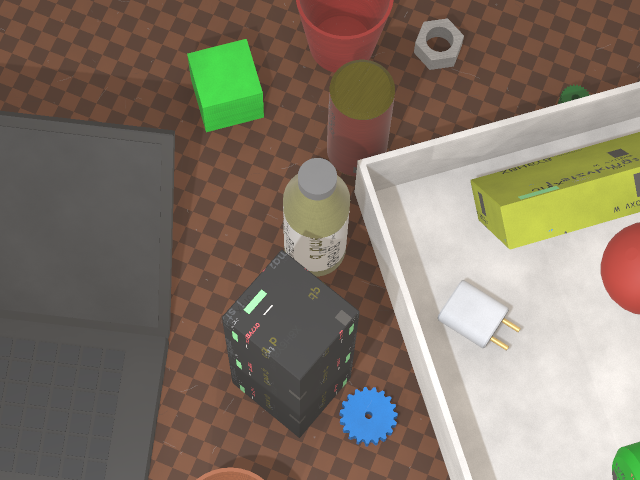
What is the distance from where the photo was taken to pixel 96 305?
4.263 ft

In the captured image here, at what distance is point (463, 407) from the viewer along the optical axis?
51.47 inches

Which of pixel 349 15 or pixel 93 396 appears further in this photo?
pixel 349 15

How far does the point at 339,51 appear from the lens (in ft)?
4.422

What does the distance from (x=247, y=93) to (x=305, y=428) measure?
0.954ft

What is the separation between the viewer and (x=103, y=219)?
1.245m

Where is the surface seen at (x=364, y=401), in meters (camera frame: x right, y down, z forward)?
(0.037, 0.134, 1.300)

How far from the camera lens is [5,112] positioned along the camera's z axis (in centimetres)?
119.9

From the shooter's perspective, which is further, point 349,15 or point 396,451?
point 349,15

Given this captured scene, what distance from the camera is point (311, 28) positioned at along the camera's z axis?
132.2 centimetres

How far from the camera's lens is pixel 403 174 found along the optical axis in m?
1.350

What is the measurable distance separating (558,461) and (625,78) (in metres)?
0.358

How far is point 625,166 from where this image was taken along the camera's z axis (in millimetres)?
1287

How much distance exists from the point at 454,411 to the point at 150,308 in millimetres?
267

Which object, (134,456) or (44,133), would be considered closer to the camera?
(44,133)

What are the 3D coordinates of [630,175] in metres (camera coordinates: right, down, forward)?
(0.254, -0.053, 1.279)

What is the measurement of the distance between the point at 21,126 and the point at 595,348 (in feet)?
1.679

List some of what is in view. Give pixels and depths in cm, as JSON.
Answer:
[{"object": "gear", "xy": [363, 424], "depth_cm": 129.3}, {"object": "nut", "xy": [441, 31], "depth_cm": 141.1}]
